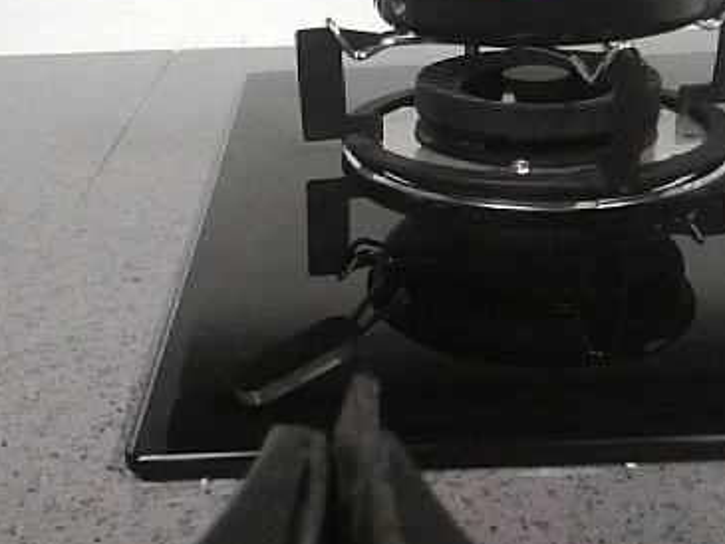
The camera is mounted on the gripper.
**depth check: pixel (424, 122) vs pixel (519, 302), which is farther**
That would be pixel (424, 122).

**depth check: pixel (422, 419) vs pixel (237, 541), which is farther**
That would be pixel (422, 419).

**depth check: pixel (590, 501) vs pixel (634, 139), which is farther**
That would be pixel (634, 139).

**Depth reading at pixel (422, 114)?**
0.442 m.

**Estimate the true distance between pixel (422, 114) and pixel (519, 302).**
~0.148 m

